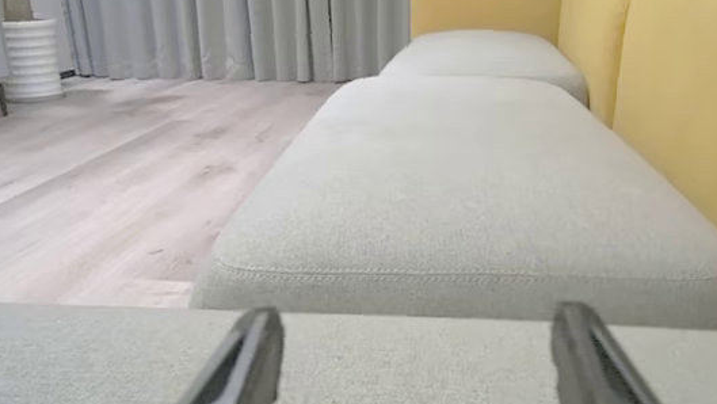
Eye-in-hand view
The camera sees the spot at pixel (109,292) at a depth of 52.5 inches.
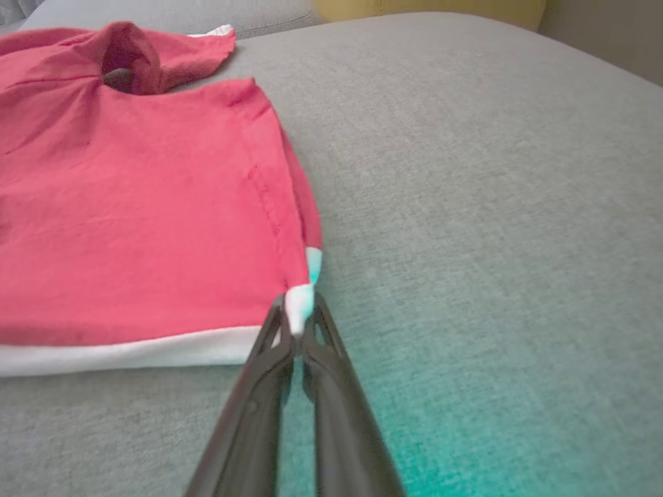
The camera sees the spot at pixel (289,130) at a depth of 7.4 inches.
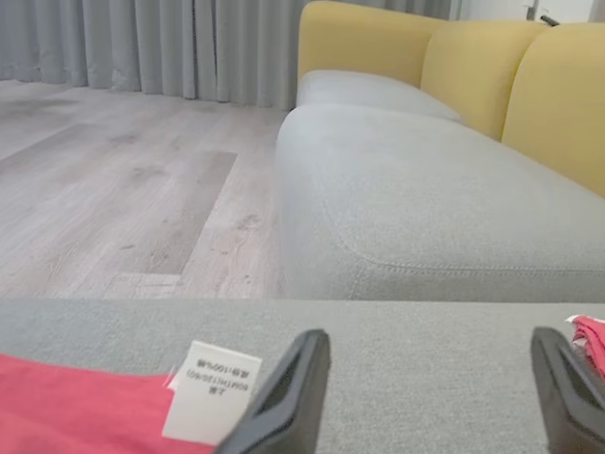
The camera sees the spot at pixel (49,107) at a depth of 112.2 inches.
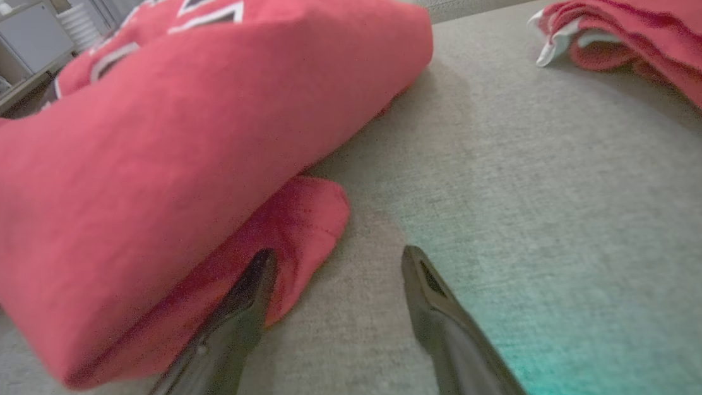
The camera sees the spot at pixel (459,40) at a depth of 8.8 inches.
